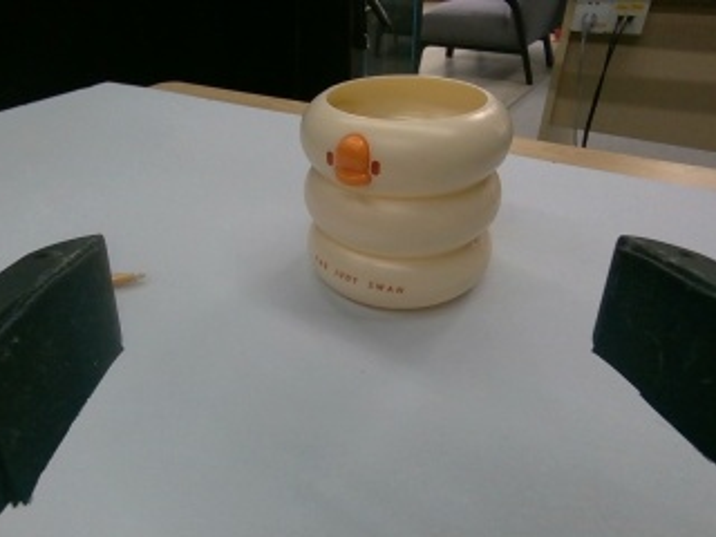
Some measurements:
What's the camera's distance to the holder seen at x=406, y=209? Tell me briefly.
The holder seen at x=406, y=209 sits about 223 millimeters away.
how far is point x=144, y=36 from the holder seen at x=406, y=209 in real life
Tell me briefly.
Roughly 1576 millimeters.
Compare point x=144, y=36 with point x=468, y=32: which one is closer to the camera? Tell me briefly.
Point x=144, y=36 sits closer.
